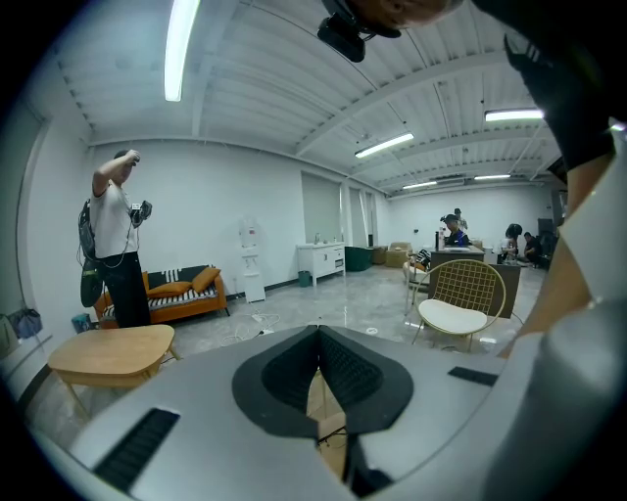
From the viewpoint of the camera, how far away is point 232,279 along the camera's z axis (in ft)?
7.568

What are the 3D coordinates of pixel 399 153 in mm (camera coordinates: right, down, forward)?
(1952, -2360, 2898)

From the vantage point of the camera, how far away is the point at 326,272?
3099 millimetres

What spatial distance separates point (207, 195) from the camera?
198.5 centimetres

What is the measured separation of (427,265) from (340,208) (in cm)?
271.3

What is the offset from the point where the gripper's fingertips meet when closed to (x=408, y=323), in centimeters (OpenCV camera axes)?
(96.5, 71.8, 125.1)

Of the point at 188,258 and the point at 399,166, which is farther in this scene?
the point at 399,166

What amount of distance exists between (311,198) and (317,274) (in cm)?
181.2

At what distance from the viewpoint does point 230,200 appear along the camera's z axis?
88.09 inches

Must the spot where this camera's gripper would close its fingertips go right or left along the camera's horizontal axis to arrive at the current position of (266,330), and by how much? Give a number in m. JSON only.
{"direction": "left", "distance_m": 0.549}

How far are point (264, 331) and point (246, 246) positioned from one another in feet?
4.355

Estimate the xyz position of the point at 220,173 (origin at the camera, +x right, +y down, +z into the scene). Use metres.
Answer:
(-1.625, -1.323, 2.085)

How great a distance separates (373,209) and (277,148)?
3883mm

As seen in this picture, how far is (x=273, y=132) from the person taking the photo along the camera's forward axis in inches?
86.82

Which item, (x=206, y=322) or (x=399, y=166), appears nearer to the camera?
(x=206, y=322)

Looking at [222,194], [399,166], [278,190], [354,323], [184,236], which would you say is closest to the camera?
[354,323]

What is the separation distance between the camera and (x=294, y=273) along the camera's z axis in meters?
3.097

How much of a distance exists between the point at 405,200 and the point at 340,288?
4.882m

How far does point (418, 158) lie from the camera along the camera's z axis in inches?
122.05

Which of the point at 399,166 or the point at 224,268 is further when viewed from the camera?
the point at 399,166

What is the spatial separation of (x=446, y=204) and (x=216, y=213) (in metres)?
6.893

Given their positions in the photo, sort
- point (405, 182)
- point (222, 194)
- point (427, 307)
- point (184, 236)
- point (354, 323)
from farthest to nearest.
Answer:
point (405, 182)
point (222, 194)
point (184, 236)
point (354, 323)
point (427, 307)

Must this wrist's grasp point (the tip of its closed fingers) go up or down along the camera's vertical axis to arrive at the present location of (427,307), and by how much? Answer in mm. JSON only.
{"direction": "down", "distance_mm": 300}

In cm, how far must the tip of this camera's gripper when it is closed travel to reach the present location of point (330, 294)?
241.4

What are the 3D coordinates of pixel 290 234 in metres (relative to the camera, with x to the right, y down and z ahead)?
(-0.552, -0.361, 3.025)

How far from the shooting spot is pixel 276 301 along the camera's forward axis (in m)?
2.197

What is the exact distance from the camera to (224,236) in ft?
7.256
